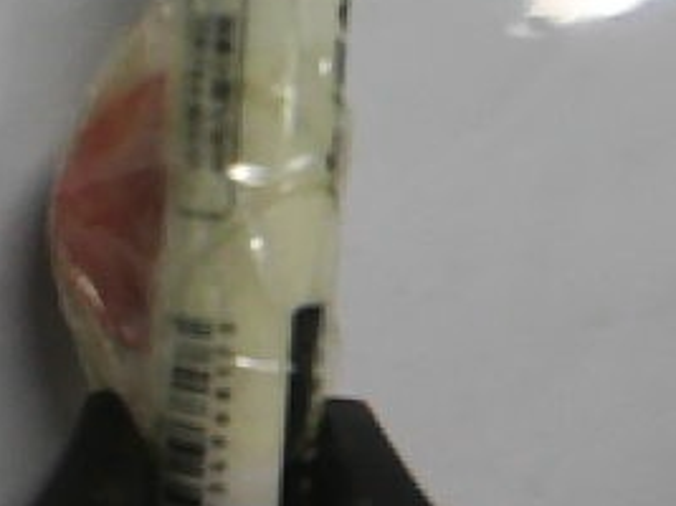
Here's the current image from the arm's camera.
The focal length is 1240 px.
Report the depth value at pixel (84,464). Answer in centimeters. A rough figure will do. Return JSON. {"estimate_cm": 10}
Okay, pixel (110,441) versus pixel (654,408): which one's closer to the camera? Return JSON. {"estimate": "pixel (110,441)"}
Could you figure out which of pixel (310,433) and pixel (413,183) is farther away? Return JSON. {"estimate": "pixel (413,183)"}
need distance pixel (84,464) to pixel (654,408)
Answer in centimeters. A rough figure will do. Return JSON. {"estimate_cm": 9}
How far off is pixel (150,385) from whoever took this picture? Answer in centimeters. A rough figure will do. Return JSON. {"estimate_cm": 11}
